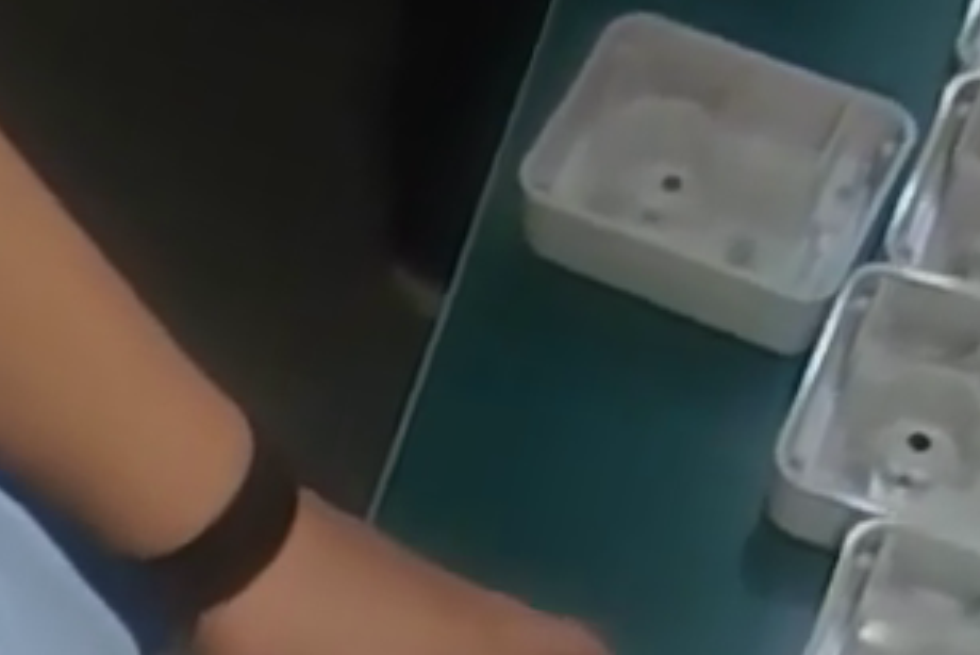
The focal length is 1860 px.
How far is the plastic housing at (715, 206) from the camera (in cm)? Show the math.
Edges: (550, 114), (867, 244)
Physical size ≈ 13.3 cm
Size in pixels = √((867 - 550)² + (244 - 114)²) = 343 px
Distance from the camera = focal length × physical size / size in pixels = 1860 × 13.3 / 343 = 72.1 cm
